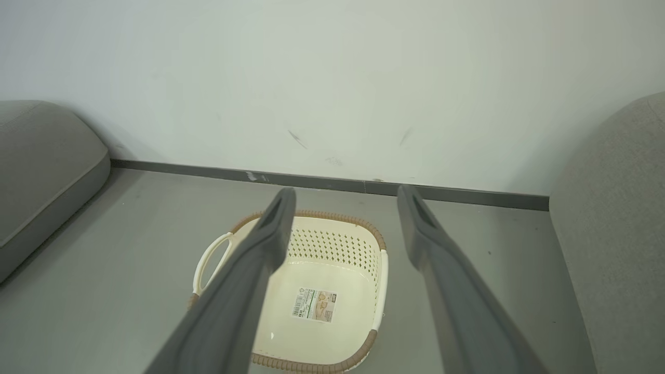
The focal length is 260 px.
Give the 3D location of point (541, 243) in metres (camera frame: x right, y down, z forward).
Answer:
(0.413, 0.117, 0.490)

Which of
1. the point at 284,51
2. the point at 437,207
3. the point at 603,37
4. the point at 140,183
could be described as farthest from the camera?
the point at 140,183

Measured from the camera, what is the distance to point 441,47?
0.37 meters

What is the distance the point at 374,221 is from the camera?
23.28 inches

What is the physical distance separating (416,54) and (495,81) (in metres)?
0.12

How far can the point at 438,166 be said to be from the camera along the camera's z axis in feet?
1.72

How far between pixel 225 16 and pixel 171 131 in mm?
409

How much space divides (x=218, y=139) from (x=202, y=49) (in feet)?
0.77

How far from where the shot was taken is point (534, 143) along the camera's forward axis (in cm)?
42.7

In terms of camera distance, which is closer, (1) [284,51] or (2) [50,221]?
(1) [284,51]

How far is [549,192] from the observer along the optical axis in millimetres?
489

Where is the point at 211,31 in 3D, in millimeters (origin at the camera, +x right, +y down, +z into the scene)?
(-215, -274, 455)

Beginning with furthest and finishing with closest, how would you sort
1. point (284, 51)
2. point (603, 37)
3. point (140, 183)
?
1. point (140, 183)
2. point (284, 51)
3. point (603, 37)

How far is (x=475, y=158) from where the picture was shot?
486mm

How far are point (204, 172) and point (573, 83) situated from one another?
2.852 ft

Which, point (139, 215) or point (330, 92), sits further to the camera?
point (139, 215)

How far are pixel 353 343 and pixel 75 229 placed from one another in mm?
884

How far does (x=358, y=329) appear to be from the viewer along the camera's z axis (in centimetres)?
44.0

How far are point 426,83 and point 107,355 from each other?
78.0 cm

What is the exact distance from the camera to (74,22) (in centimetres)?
52.8

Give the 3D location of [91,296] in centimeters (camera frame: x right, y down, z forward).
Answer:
(-56.5, 26.5, 57.5)

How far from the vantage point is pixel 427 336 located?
421 millimetres
